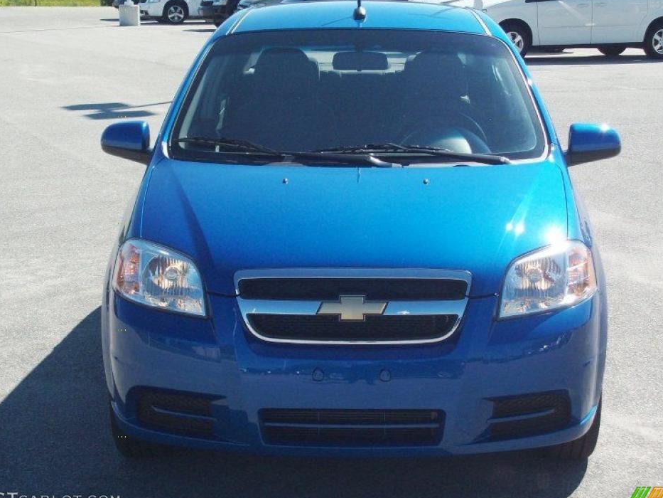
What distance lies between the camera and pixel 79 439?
177 inches

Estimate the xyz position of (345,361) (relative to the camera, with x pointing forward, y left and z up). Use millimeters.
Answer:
(3623, -44, -349)

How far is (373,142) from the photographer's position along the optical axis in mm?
4826

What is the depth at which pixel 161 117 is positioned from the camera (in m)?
13.8

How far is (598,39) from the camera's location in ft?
69.5

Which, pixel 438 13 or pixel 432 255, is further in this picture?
pixel 438 13

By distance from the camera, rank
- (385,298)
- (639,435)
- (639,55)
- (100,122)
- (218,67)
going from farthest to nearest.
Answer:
(639,55), (100,122), (218,67), (639,435), (385,298)

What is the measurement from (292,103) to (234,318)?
1626mm

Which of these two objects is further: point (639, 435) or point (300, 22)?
point (300, 22)

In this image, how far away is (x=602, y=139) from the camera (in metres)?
5.12

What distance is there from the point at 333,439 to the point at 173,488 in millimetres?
691

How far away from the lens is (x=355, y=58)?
529cm

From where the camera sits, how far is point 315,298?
3.69m

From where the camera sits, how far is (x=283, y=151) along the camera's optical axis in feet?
15.6

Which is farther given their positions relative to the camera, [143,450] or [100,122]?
[100,122]

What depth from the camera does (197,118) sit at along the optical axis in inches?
199

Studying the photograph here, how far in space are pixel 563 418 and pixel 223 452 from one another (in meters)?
1.22

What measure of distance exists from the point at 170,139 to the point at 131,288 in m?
1.11

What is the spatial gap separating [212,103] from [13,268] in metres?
2.51

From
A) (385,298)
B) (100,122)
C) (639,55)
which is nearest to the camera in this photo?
(385,298)

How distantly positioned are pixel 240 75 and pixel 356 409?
2.16 meters

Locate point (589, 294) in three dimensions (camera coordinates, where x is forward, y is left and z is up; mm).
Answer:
(3924, -868, -154)

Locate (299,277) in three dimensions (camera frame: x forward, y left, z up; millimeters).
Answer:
(3708, 101, -89)
